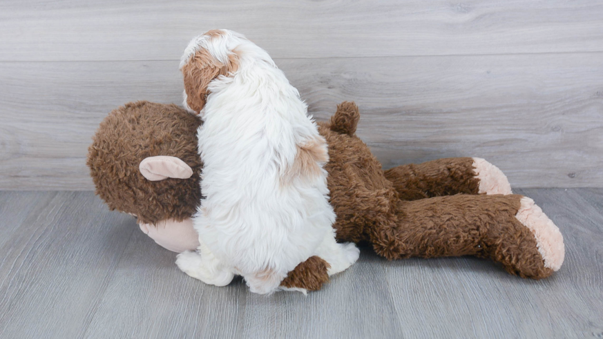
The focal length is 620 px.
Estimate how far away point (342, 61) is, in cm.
79.6
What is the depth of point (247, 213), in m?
0.611
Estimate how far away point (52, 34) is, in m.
0.806
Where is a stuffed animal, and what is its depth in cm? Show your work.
Pixel: (356, 188)
Edges: (90, 157), (560, 236)
Apparent size = √((560 − 90)² + (236 − 157)²) = 477 px
Actual size ≈ 52.0 cm
Distance from the camera = focal length × actual size / apparent size = 620 × 52.0 / 477 = 67.6 cm
